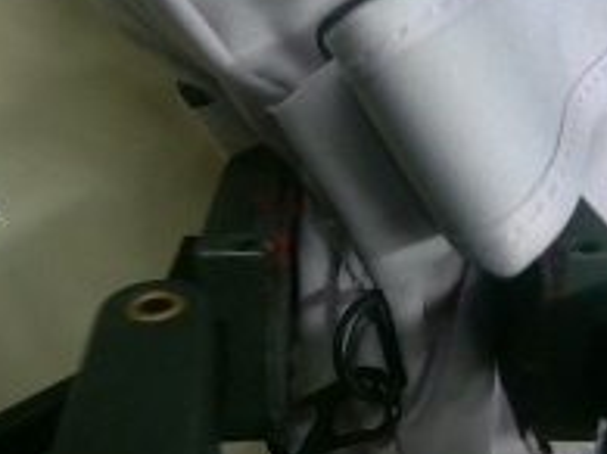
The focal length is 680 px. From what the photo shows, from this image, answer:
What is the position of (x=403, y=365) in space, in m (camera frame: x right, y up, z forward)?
(0.013, -0.018, 0.091)

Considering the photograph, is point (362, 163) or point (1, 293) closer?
point (362, 163)

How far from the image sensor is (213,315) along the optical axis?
0.073 m

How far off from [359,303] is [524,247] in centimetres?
2.3

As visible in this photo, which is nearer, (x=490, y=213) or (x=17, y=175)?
(x=490, y=213)

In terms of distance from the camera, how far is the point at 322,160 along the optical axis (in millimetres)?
84

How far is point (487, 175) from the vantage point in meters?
0.075

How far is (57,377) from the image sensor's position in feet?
0.541

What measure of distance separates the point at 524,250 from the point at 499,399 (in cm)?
2.3

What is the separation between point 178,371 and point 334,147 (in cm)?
3.5

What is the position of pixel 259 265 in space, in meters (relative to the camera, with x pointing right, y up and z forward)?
(-0.005, -0.004, 0.075)

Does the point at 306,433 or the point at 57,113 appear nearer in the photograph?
the point at 306,433

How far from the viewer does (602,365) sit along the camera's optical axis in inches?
2.93

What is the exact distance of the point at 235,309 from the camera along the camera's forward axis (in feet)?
0.247

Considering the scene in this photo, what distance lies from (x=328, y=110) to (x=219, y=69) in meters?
0.017

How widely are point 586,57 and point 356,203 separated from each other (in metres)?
0.035

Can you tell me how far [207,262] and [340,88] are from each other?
0.026 meters

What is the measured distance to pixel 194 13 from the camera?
0.086 metres

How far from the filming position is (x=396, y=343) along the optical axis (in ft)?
0.297

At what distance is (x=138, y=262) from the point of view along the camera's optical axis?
178mm

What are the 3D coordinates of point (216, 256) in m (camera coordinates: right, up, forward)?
(-0.010, -0.003, 0.076)
